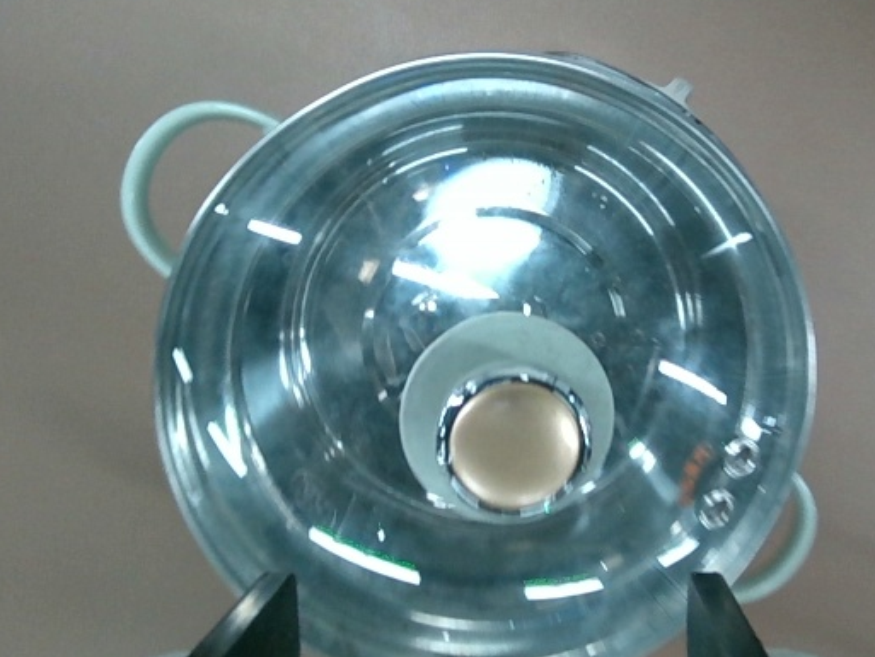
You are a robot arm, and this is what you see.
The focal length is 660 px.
Which of the grey loop handle or the copper knob would come nearer the other if slid rightward in the camera's view?
A: the grey loop handle
B: the copper knob
A
To remove the grey loop handle from the shot by discarding one half, right or left, which half goes?
A: left
B: right
A
